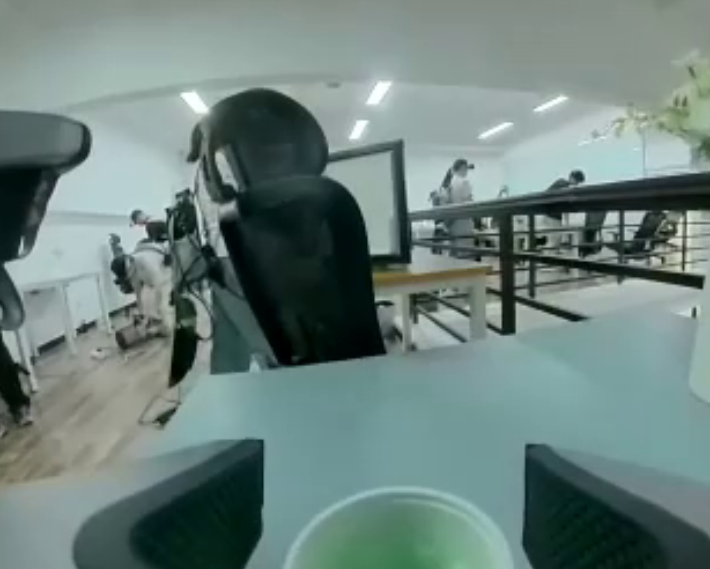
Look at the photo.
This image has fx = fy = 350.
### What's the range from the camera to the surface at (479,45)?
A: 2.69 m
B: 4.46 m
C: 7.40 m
A

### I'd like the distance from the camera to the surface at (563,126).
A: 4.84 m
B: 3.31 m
A

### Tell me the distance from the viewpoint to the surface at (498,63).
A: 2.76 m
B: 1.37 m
A

